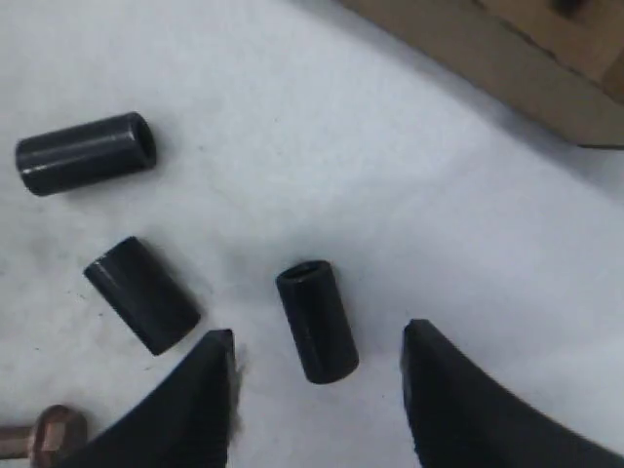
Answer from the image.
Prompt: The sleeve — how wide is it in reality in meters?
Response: 0.018 m

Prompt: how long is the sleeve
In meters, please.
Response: 0.037 m

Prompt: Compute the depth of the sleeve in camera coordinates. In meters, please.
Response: 0.141 m

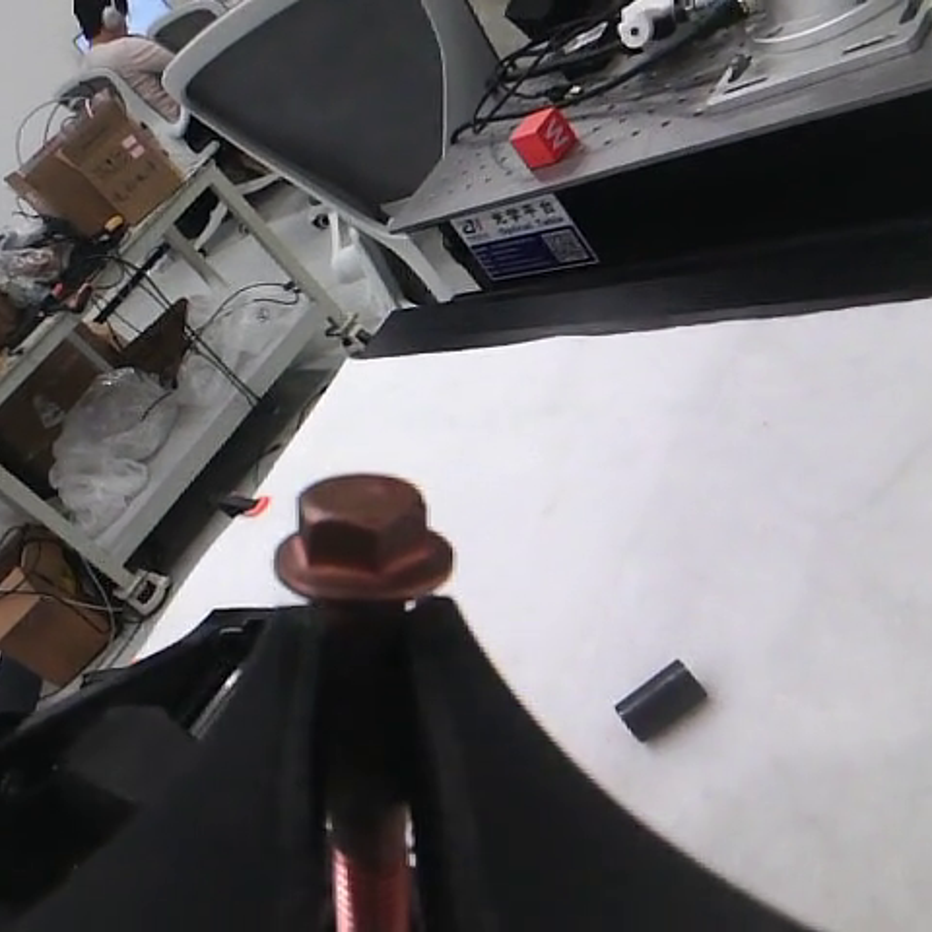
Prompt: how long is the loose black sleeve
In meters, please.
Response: 0.035 m

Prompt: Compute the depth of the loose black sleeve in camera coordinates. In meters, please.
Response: 0.393 m

